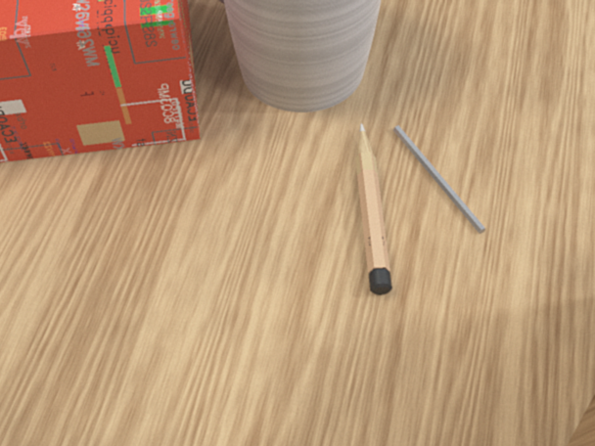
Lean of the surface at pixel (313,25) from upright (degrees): 3°
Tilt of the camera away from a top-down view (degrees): 34°
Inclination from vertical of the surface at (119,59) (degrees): 0°
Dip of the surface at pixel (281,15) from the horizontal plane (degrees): 88°
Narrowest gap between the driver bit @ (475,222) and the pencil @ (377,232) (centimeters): 1.3 centimeters
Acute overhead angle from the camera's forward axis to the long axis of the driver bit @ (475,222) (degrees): 29°
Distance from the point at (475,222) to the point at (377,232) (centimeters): 4.2 centimeters
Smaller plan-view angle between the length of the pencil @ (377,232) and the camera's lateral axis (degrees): 87°
